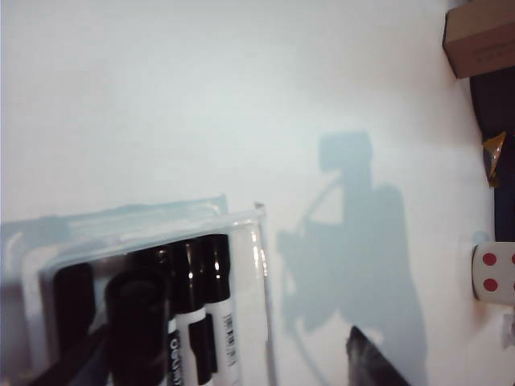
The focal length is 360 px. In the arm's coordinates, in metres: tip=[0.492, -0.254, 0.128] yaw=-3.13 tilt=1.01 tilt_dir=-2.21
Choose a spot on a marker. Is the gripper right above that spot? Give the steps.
Marker: at (224, 362)
Going straight down, the gripper lands at: (150, 324)
Error right in the image ≈ 0.053 m
Error up in the image ≈ -0.022 m
Image right, in the arm's axes = (cos(yaw), sin(yaw)) = (cos(-3.13), sin(-3.13)) = (-1.000, -0.012)
Image up, in the arm's axes = (-sin(yaw), cos(yaw)) = (0.012, -1.000)
Move = error right * image right + error up * image up = 0.053 * (-1.000, -0.012) + (-0.022) * (0.012, -1.000) = (-0.053, 0.021) m
Goal = tip + move = (0.492, -0.254) + (-0.053, 0.021) = (0.439, -0.233) m
Distance to move = sqrt((-0.053)^2 + 0.021^2) = 0.057 m
Lined up (within 0.02 m)? 0.057 >= 0.02, so no
